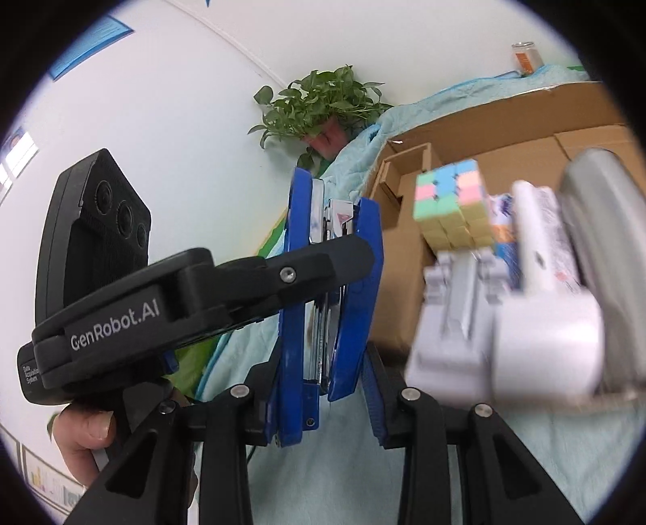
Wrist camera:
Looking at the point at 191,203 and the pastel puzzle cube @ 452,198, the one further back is the point at 191,203.
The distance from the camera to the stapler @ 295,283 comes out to 3.1 inches.
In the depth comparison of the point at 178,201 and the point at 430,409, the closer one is the point at 430,409.
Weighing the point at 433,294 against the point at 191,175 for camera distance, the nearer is the point at 433,294.
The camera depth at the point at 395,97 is 27.8 inches.
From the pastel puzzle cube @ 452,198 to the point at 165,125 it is 32.1 inches.
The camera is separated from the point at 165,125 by 21.0 inches.
